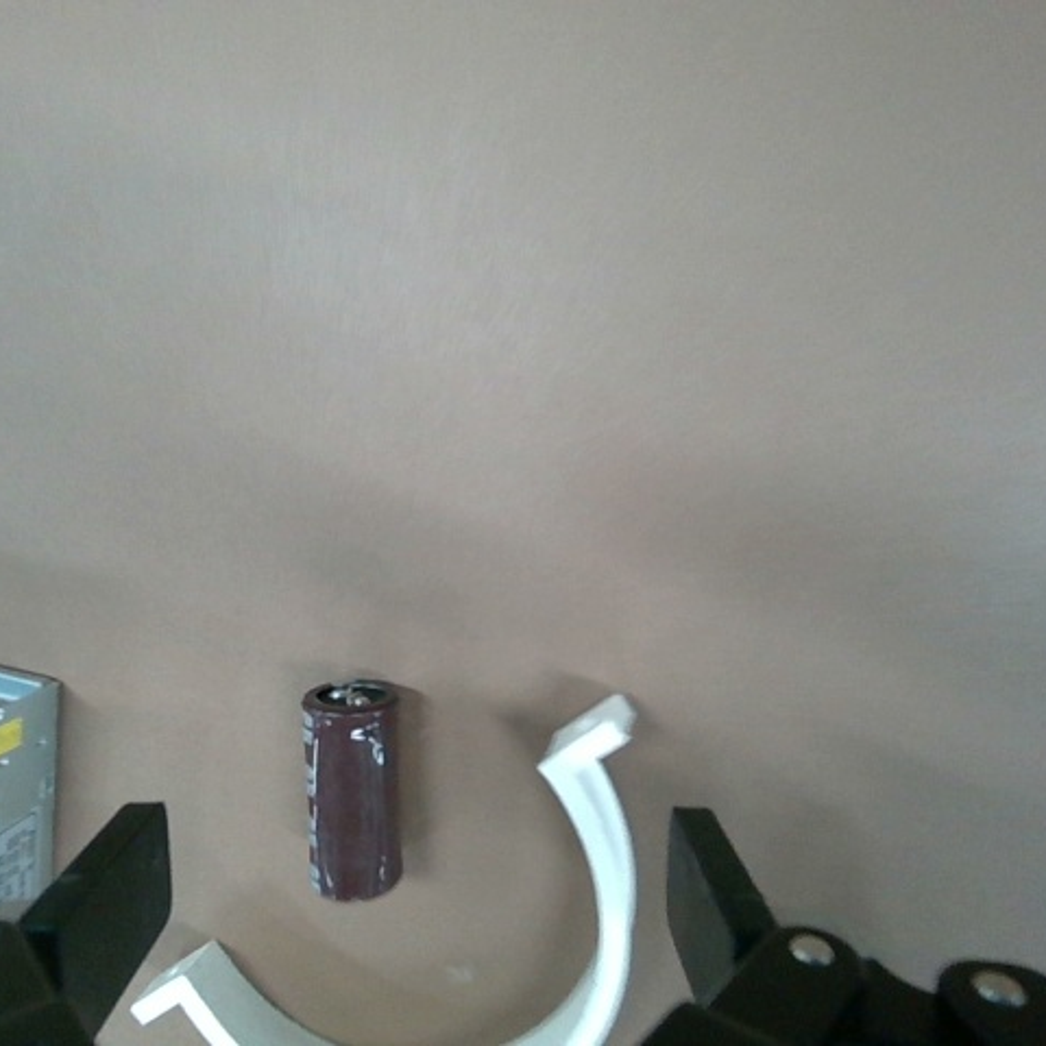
Q: Determine the physical width of the short brown capacitor. Roughly is fine.
A: I'd say 0.03 m.
Q: length the short brown capacitor please
Roughly is fine.
A: Best guess, 0.07 m.
